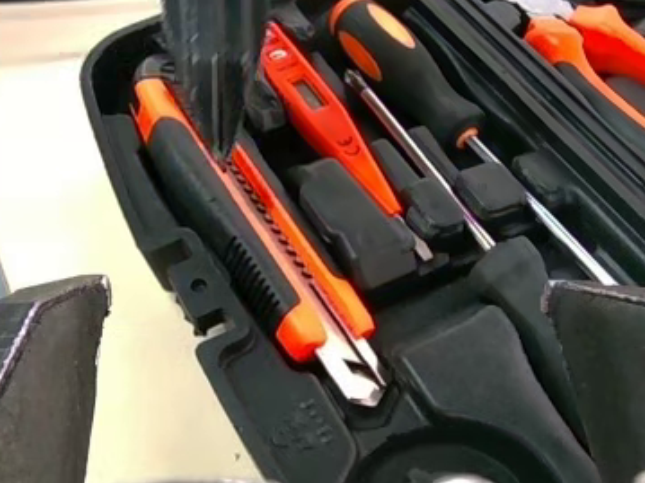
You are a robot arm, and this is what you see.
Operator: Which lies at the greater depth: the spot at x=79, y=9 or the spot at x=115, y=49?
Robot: The spot at x=79, y=9 is farther.
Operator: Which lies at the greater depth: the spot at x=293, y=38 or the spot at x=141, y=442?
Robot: The spot at x=293, y=38 is farther.
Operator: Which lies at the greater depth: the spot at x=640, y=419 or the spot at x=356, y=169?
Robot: The spot at x=356, y=169 is farther.
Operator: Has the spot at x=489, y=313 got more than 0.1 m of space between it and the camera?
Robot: Yes
